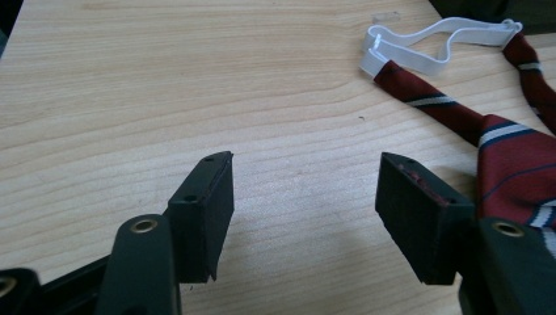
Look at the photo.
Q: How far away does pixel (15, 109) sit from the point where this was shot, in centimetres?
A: around 13.9 cm
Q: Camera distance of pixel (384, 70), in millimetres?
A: around 153 mm
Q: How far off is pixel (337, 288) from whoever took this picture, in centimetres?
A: around 10.7 cm
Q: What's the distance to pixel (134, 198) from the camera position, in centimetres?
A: around 12.0 cm
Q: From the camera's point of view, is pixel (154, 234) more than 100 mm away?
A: no
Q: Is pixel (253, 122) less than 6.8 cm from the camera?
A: no
